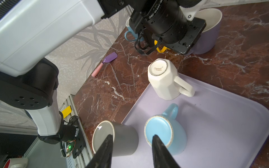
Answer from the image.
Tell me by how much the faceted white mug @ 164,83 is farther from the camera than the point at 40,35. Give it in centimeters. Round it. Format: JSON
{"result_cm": 11}

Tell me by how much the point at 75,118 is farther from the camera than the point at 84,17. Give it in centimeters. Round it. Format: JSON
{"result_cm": 39}

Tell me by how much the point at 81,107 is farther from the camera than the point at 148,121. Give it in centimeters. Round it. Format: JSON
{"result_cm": 34}

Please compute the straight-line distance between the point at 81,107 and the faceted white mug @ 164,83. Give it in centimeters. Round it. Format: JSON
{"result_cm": 50}

